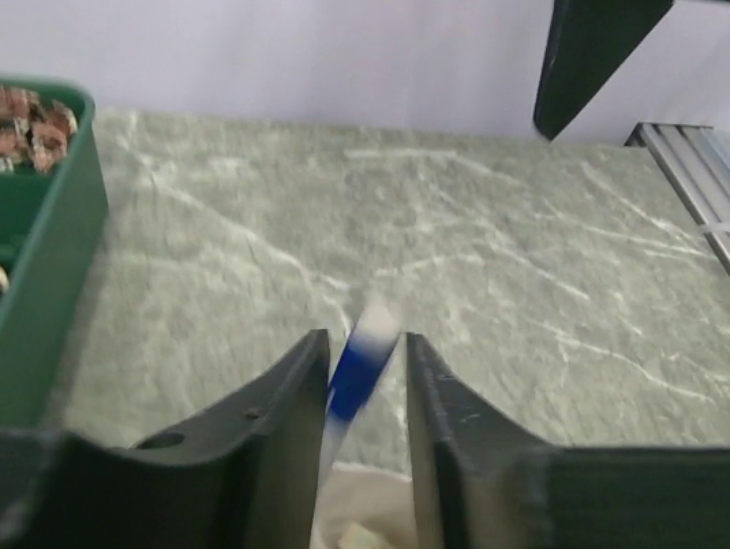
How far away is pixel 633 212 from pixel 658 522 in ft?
1.59

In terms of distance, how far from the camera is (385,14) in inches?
17.08

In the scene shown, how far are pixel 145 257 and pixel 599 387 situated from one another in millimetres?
310

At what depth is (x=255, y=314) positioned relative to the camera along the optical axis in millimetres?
341

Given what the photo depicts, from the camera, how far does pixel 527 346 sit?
0.35 m

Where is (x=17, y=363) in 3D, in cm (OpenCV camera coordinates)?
(-15.5, 4.0, 24.3)

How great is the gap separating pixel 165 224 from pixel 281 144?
0.411 ft

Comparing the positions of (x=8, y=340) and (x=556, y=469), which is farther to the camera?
(x=8, y=340)

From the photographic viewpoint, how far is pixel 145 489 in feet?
0.15

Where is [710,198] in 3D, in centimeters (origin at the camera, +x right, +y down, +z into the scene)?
(32.4, -7.1, 48.4)

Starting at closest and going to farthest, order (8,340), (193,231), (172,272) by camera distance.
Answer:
(8,340), (172,272), (193,231)

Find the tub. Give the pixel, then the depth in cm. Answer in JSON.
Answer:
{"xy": [349, 496], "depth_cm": 19.1}

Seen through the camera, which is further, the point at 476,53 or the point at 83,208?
the point at 476,53

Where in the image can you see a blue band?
(358, 366)

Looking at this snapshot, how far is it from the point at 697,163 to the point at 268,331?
1.503ft

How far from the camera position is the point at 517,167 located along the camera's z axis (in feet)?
1.56

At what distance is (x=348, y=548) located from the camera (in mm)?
186

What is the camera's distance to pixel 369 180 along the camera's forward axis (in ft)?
1.43

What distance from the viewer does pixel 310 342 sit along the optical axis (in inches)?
5.18
